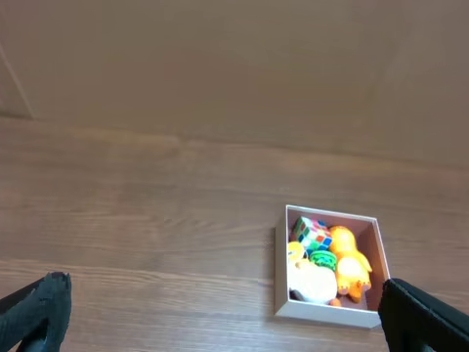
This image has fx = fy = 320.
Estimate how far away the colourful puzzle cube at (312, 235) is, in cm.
63.2
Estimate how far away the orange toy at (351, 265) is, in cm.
60.2
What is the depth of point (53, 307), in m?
0.086
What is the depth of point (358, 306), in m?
0.622
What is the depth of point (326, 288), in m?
0.572
